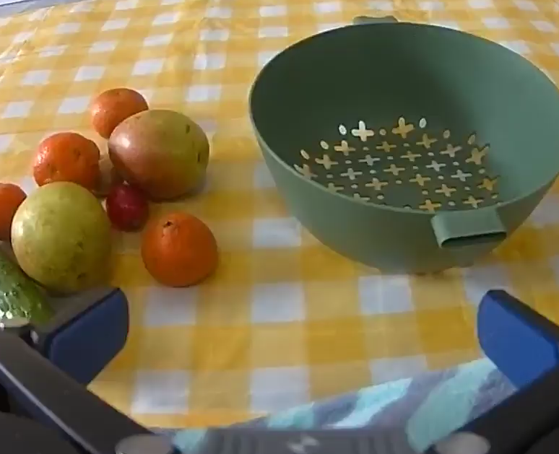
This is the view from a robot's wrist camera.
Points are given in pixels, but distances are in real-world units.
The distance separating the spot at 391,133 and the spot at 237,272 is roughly 170 millimeters.
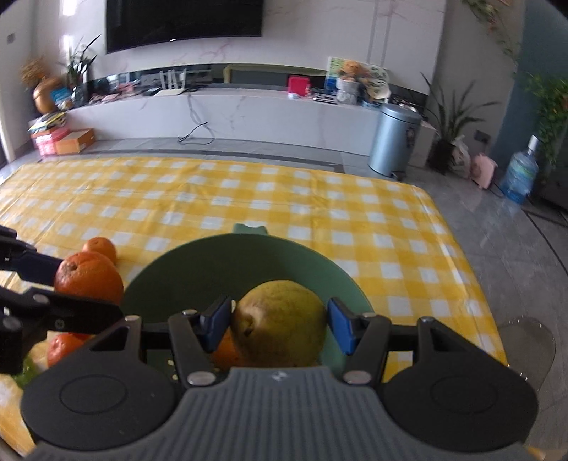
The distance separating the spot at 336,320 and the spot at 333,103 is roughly 1651 millimeters.
